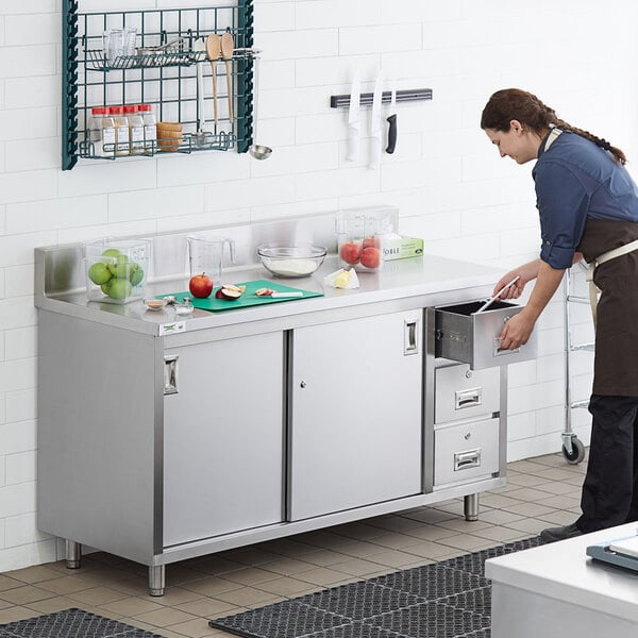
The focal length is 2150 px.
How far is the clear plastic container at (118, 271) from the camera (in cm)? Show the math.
Edges: (85, 271), (150, 271)
Real span parallel to the image plane ≈ 21.0 cm
Apparent span = 150 - 85 = 65 px
Depth = focal length * real span / apparent span = 2150 * 21.0 / 65 = 694.6 cm
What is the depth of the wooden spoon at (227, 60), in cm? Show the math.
Edges: (230, 33), (230, 123)
Real span parallel to the image plane ≈ 30.8 cm
Apparent span = 123 - 33 = 90 px
Depth = focal length * real span / apparent span = 2150 * 30.8 / 90 = 735.8 cm
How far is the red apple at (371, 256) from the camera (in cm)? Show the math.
Edges: (371, 246), (371, 269)
Real span parallel to the image plane ≈ 8.2 cm
Apparent span = 269 - 246 = 23 px
Depth = focal length * real span / apparent span = 2150 * 8.2 / 23 = 766.5 cm
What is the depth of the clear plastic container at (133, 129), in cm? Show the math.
Edges: (132, 105), (138, 154)
Real span parallel to the image plane ≈ 16.4 cm
Apparent span = sqrt((138 - 132)^2 + (154 - 105)^2) = 49 px
Depth = focal length * real span / apparent span = 2150 * 16.4 / 49 = 719.6 cm
